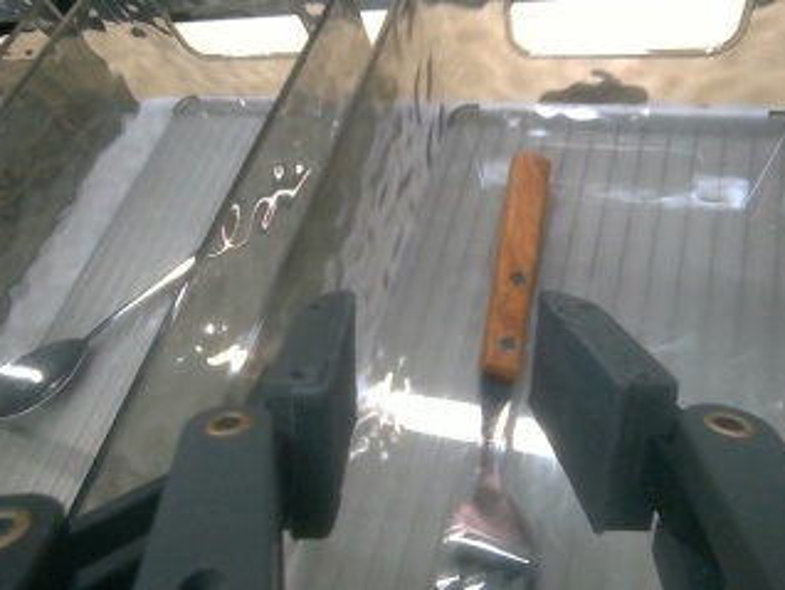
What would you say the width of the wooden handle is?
1.5 cm
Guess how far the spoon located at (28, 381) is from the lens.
25.0 cm
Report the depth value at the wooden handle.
23.2 cm
